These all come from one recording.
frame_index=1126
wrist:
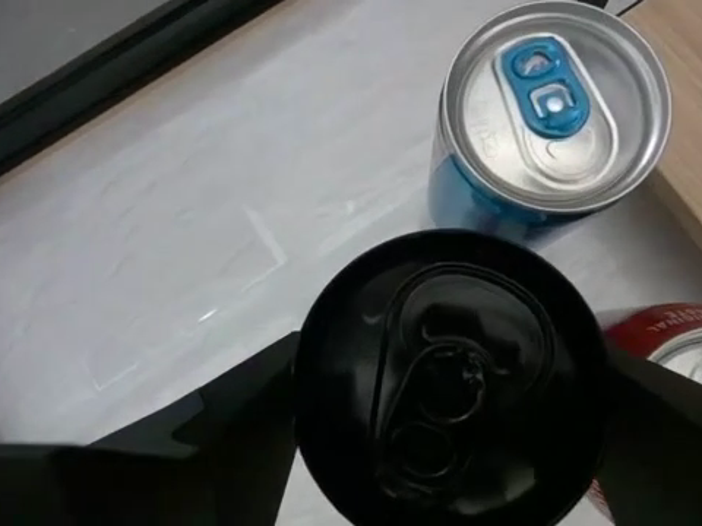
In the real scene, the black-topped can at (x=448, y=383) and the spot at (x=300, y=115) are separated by 0.20 m, point to point.
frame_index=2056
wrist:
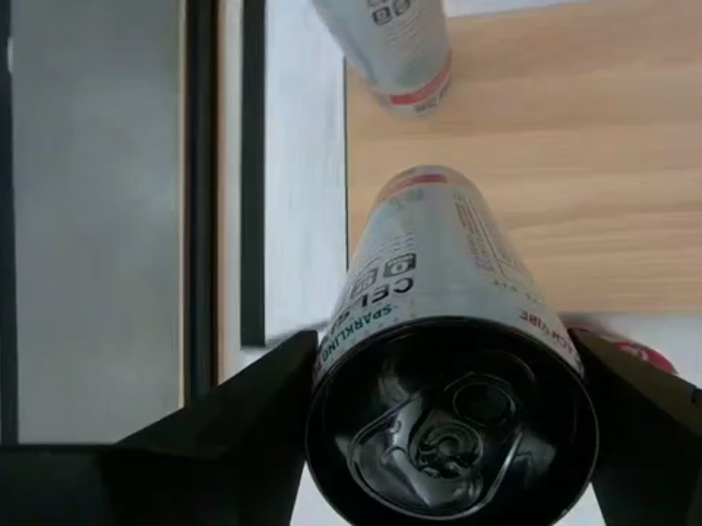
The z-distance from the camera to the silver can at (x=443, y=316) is 0.08 m.
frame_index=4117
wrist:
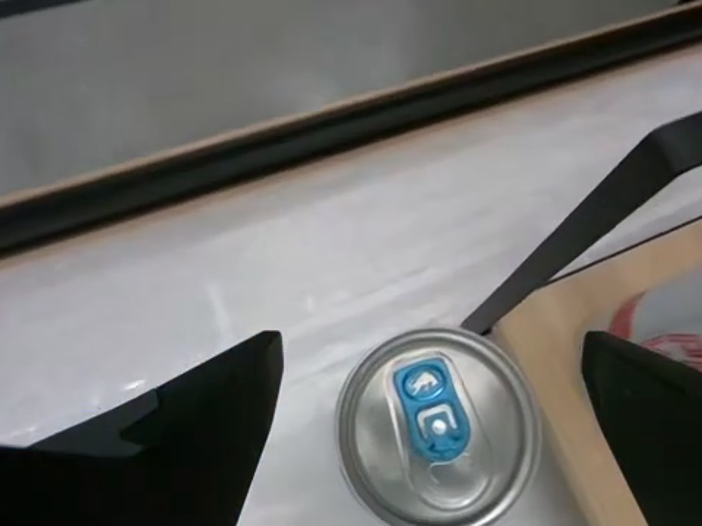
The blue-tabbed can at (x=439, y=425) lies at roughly 0.12 m from the camera.
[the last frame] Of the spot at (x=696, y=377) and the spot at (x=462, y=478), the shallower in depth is the spot at (x=696, y=377).
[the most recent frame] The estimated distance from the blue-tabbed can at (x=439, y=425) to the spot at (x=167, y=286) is 0.19 m.
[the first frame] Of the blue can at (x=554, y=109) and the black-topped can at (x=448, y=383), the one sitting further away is the blue can.
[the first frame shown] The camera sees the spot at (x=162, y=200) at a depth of 0.26 m.
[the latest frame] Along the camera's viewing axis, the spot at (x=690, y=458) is 0.07 m out.
